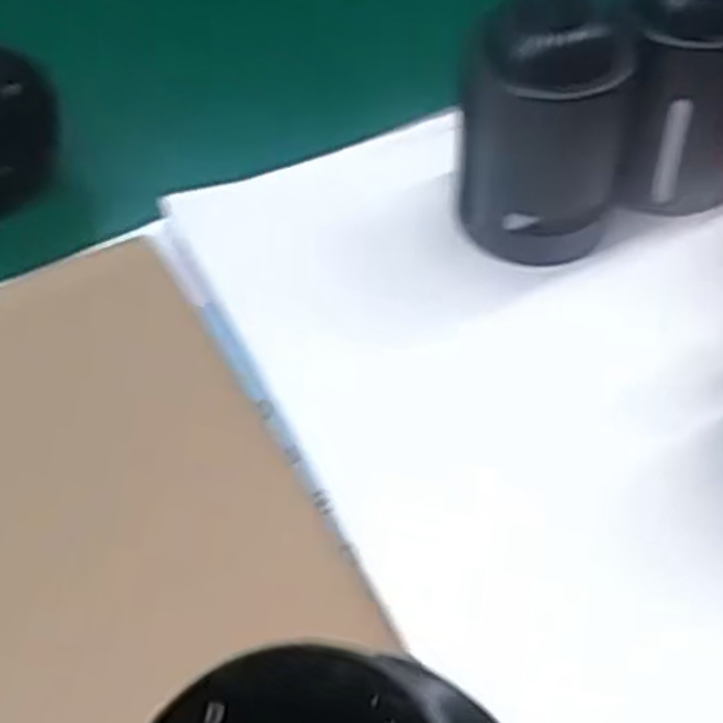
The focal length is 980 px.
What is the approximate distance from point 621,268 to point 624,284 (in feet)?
0.035

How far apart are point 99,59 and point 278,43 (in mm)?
191

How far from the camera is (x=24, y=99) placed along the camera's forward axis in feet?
1.675

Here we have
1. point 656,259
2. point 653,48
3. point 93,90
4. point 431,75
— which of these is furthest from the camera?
point 431,75

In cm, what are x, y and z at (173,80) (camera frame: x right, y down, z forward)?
(-19.0, -28.8, 107.0)

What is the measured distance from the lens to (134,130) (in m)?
1.075

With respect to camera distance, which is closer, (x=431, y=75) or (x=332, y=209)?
(x=332, y=209)

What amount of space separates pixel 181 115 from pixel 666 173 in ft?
2.370

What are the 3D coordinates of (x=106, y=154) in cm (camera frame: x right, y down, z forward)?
(-25.8, -21.0, 106.6)

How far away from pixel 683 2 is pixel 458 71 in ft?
2.656

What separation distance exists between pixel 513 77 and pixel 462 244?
9.5 cm

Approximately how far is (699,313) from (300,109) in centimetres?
81.3

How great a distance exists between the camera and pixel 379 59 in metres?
1.177

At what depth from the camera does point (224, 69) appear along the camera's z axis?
43.08 inches

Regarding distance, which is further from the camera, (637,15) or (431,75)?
(431,75)

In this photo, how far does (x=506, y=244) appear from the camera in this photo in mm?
485

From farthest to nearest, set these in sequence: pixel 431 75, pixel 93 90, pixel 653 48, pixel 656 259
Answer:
pixel 431 75 → pixel 93 90 → pixel 656 259 → pixel 653 48

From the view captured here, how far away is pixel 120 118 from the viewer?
3.491 ft

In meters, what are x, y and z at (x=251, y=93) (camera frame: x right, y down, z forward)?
(-0.116, -0.292, 1.125)

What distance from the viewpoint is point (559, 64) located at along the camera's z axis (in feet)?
1.355

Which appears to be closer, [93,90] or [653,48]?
[653,48]

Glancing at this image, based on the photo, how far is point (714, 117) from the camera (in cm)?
46.2

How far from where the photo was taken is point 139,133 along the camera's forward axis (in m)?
1.078
